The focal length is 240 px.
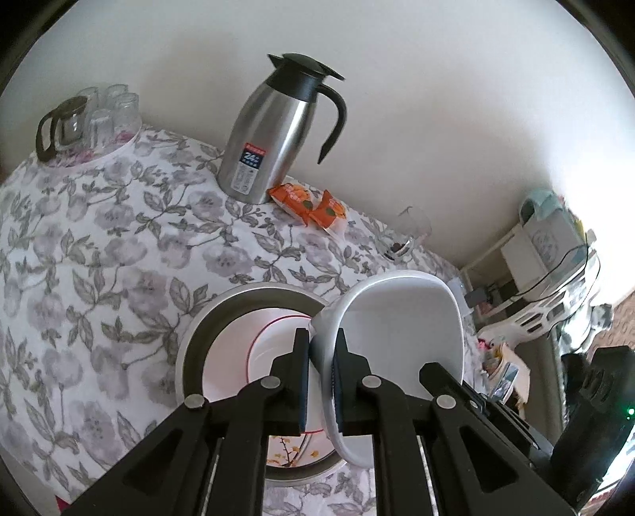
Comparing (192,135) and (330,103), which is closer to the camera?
(330,103)

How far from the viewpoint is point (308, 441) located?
223 mm

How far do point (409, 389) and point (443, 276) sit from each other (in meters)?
0.587

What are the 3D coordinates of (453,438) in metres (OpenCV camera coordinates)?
(0.038, 0.046, 0.048)

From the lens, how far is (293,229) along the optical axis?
1.452 feet

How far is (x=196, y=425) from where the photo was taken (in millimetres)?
55

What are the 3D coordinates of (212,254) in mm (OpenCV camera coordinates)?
(-153, -27, 335)

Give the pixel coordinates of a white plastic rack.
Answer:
(556, 293)

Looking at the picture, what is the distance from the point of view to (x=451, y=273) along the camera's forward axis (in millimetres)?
692

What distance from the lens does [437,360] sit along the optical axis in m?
0.151

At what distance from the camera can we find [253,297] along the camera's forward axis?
0.266m

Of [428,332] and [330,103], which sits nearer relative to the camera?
[428,332]

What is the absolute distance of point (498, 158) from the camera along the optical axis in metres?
0.462

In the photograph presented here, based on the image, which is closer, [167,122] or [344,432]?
[344,432]

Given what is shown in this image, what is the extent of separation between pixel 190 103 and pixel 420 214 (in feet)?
1.930

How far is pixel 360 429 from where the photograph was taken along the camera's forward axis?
6.4cm

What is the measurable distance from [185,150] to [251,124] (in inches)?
8.20

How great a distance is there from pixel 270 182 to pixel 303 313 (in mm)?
242
